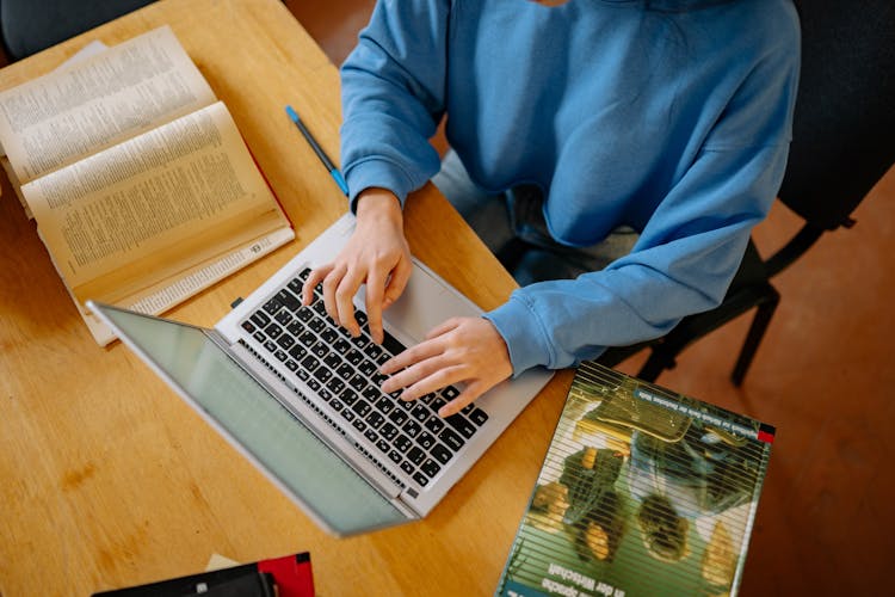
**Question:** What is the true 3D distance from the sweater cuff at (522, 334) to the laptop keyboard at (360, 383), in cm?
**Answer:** 18.5 cm

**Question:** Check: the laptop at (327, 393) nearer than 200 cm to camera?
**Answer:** yes

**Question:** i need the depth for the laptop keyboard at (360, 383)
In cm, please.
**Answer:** 99.6 cm

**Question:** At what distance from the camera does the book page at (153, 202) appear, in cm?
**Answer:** 107.9 cm

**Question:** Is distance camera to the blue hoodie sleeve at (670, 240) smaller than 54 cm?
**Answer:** no

